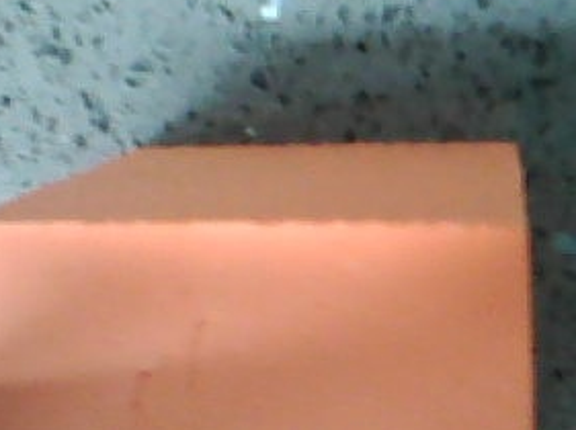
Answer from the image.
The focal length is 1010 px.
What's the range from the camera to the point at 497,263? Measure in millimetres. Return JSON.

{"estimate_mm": 95}

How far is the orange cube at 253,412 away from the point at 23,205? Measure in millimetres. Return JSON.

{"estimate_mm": 35}

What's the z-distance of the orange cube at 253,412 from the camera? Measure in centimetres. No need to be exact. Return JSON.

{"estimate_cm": 10}

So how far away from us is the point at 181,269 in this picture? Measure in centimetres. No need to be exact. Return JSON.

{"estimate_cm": 10}

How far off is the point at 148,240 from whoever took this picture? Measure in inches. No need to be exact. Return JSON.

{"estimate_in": 4}

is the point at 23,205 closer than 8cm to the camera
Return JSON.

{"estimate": false}

